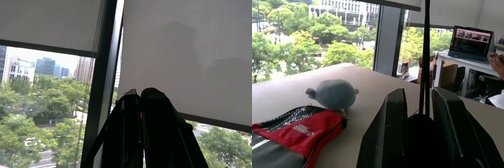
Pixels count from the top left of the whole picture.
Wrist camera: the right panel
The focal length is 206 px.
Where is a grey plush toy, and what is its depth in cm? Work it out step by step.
Pixel: (333, 94)
Endpoints: (319, 84), (352, 104)
Apparent size = √((352 − 319)² + (104 − 84)²) = 39 px
Physical size ≈ 7.9 cm
Depth = focal length × physical size / apparent size = 206 × 7.9 / 39 = 41.7 cm
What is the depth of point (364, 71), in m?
0.744
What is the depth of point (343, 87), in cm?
41.5
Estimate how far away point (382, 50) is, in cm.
112.3
